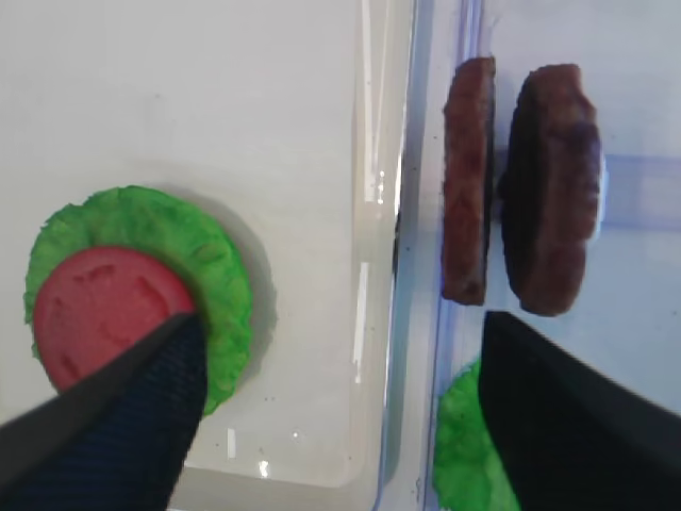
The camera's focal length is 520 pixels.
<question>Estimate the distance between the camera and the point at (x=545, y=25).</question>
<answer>That's 9.3 inches.</answer>
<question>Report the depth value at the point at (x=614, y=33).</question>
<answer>I'd say 9.2 inches.</answer>
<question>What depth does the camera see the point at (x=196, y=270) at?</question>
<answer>It's about 9.8 inches away.</answer>
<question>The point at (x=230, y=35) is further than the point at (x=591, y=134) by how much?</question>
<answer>Around 4.1 inches, I think.</answer>
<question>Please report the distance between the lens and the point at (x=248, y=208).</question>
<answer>The depth is 10.4 inches.</answer>
